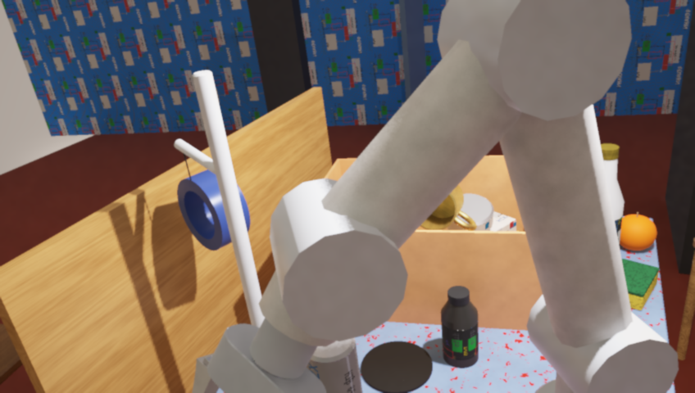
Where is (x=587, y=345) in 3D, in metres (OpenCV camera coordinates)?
(0.238, 0.148, 0.531)

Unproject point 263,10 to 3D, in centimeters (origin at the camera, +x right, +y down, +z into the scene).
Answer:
(-36.2, -80.4, 230.6)

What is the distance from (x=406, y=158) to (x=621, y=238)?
716 mm

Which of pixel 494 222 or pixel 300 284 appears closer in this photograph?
pixel 300 284

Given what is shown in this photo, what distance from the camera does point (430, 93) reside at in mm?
414

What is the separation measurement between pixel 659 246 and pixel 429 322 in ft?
6.746

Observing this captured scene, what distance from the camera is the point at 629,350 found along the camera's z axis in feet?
1.670

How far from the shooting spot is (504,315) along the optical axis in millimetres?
815

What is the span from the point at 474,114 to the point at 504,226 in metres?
0.599

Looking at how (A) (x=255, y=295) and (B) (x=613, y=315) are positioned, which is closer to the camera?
(B) (x=613, y=315)

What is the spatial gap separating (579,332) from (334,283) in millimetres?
267

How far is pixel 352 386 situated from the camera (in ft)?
2.170

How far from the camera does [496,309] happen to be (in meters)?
0.814

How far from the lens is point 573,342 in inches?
21.21

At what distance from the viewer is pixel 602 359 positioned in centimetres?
51.0

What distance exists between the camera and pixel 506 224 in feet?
3.159

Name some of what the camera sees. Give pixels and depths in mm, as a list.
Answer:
- coaster (397, 367): 773 mm
- bottle (460, 329): 733 mm

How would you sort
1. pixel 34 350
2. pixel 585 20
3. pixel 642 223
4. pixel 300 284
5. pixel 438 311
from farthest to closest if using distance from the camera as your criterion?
1. pixel 642 223
2. pixel 438 311
3. pixel 34 350
4. pixel 300 284
5. pixel 585 20
